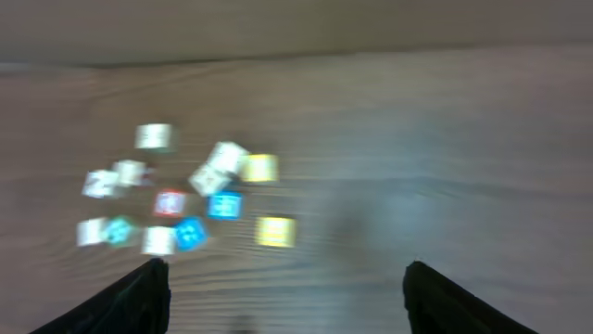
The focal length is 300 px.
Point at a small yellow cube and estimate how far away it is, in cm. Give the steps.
Location: (274, 227)
Edges: (275, 246), (276, 217)
Span in the image = √((276 − 275)² + (246 − 217)²) = 29 px
Actual span ≈ 3.0 cm
Depth = focal length × actual span ÷ span in the image = 300 × 3.0 ÷ 29 = 31.0 cm
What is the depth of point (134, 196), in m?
0.404
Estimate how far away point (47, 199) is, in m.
0.436
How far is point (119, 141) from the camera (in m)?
0.427
